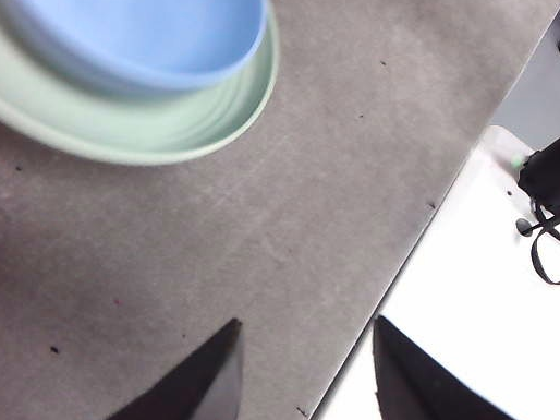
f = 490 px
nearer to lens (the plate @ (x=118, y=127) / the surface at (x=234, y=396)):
The surface at (x=234, y=396)
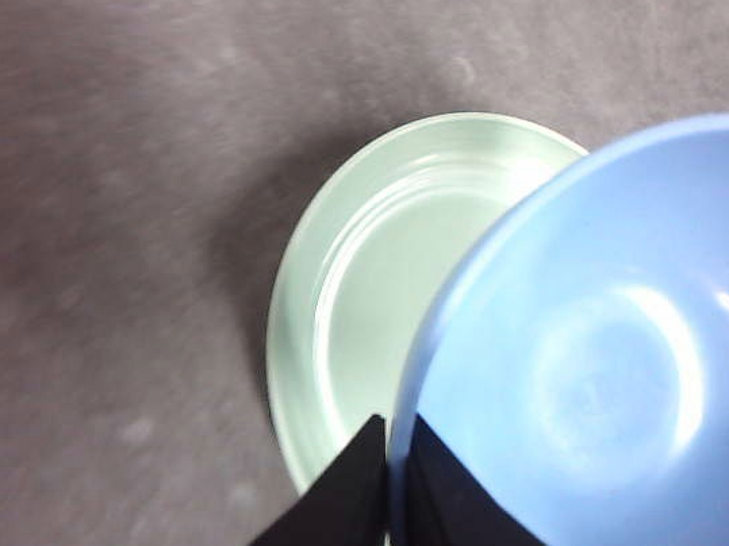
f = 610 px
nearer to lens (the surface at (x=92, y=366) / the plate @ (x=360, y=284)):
The surface at (x=92, y=366)
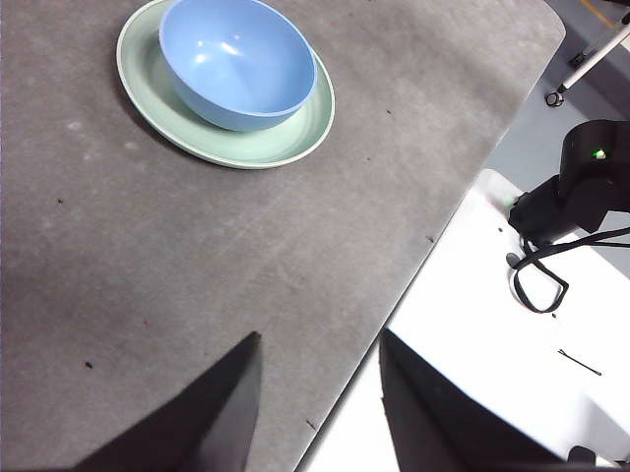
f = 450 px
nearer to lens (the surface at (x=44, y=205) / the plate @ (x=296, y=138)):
The surface at (x=44, y=205)
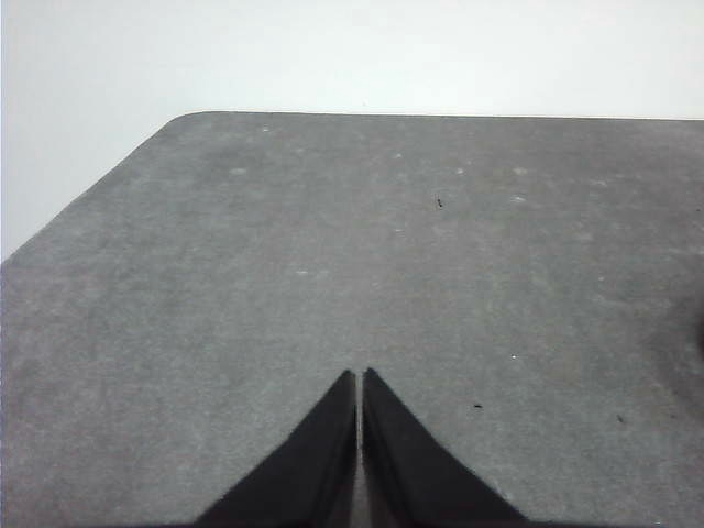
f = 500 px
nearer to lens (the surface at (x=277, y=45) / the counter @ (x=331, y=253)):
The counter @ (x=331, y=253)
